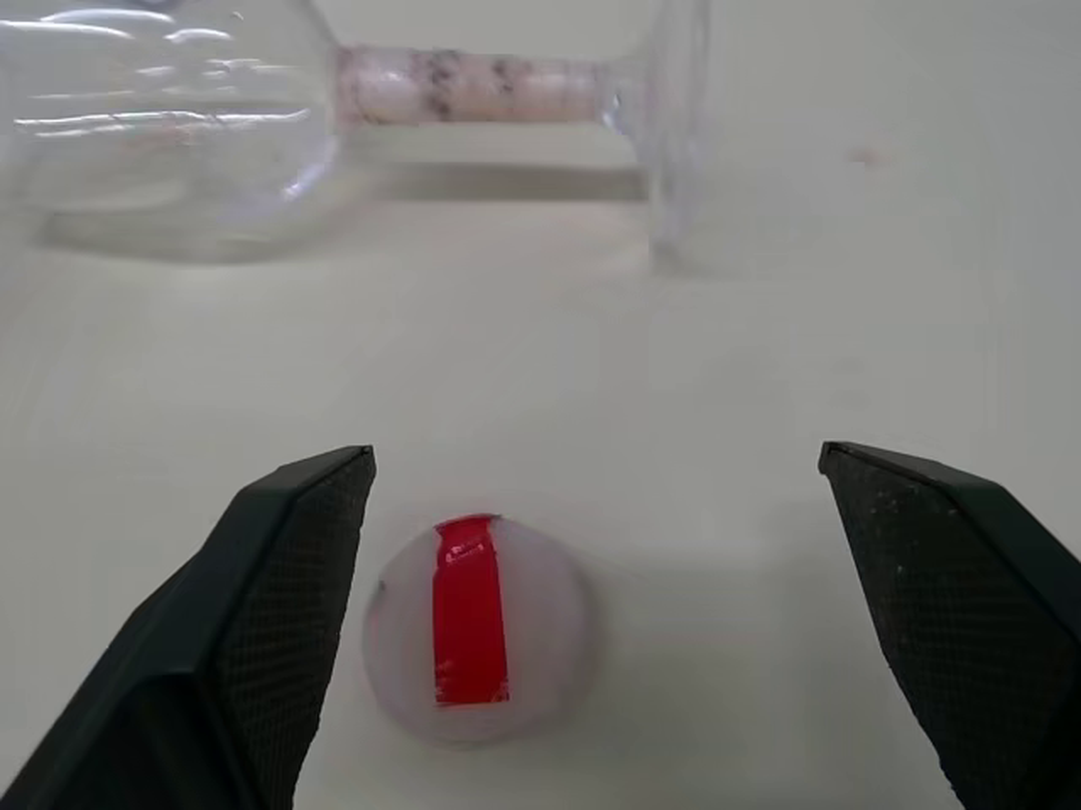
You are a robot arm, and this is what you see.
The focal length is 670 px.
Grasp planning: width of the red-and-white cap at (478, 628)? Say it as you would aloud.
four centimetres
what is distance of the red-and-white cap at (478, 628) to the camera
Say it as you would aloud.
ten centimetres
